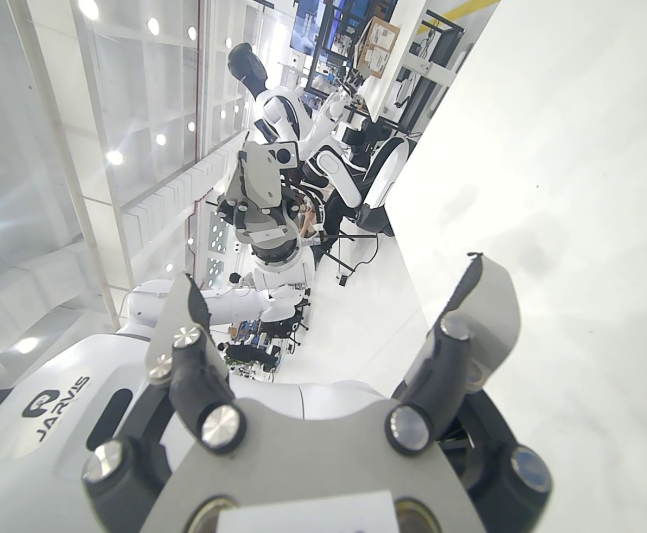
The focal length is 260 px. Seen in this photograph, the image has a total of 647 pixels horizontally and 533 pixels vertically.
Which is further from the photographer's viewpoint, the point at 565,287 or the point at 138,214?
the point at 138,214

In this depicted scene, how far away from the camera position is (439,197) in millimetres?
388

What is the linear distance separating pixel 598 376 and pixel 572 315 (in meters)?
0.043

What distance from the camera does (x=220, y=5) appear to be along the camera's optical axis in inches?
181.94

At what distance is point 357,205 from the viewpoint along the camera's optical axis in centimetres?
195.8

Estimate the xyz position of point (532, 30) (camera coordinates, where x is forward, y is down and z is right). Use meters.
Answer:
(0.293, -0.294, 0.260)

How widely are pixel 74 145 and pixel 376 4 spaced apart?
4432 millimetres

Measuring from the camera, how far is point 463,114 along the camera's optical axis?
1.264 feet

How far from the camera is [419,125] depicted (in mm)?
2012

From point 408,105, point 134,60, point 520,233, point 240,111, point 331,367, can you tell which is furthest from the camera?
point 240,111

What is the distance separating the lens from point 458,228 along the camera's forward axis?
1.069 ft

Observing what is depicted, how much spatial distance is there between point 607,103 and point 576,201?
0.085 meters

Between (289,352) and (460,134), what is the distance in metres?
4.967

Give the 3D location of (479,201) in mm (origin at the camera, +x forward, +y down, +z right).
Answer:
(304, -82, 197)

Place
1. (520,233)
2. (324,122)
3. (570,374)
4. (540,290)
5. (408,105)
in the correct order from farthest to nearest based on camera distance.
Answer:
1. (408,105)
2. (324,122)
3. (520,233)
4. (540,290)
5. (570,374)

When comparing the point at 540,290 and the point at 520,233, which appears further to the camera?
the point at 520,233

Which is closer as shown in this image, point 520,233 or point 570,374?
point 570,374

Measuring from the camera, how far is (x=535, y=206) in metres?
0.234

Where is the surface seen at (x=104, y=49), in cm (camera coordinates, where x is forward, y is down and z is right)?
(324.7, -302.1, -302.8)

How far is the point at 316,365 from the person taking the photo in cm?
328.1

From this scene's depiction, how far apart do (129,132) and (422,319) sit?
5.369 meters

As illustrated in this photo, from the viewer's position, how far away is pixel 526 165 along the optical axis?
254 mm

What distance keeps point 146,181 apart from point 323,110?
4.987m
